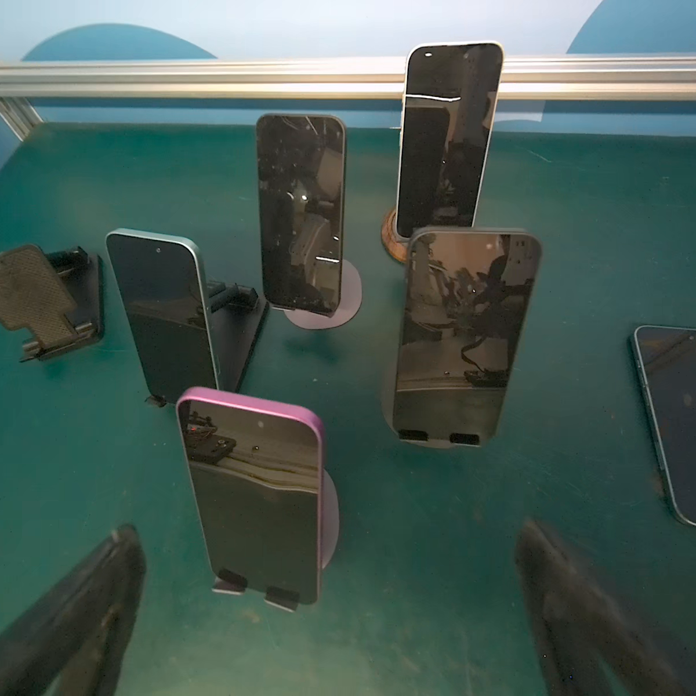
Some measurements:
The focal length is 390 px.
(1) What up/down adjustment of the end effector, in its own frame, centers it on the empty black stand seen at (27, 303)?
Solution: Down: 0.061 metres
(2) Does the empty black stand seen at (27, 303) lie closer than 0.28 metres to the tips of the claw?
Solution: No
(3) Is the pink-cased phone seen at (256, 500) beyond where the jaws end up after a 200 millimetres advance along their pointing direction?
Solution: No
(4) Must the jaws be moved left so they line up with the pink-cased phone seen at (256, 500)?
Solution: Yes
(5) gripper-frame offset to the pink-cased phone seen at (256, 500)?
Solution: Left: 0.032 metres, down: 0.082 metres, forward: 0.080 metres
